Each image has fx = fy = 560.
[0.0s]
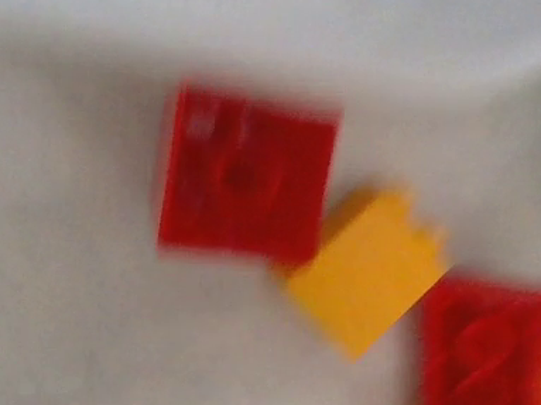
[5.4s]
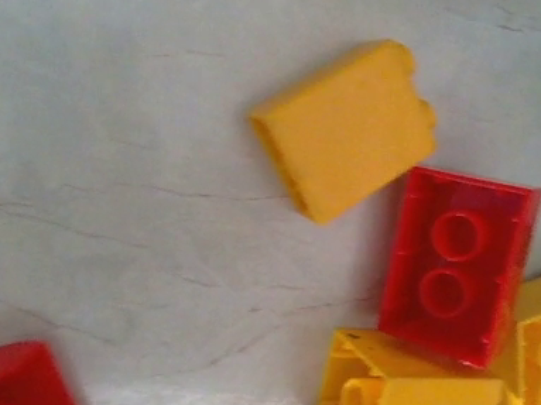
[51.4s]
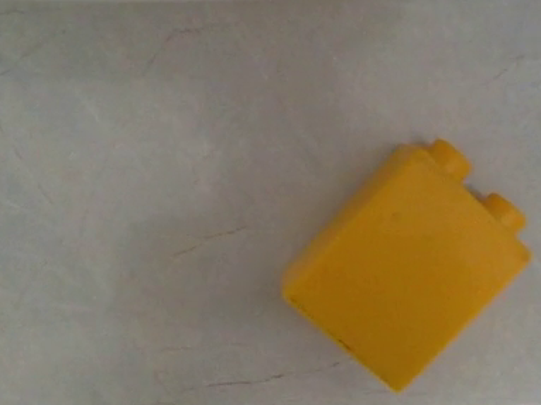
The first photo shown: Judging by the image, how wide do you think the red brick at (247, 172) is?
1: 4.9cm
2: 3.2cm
2
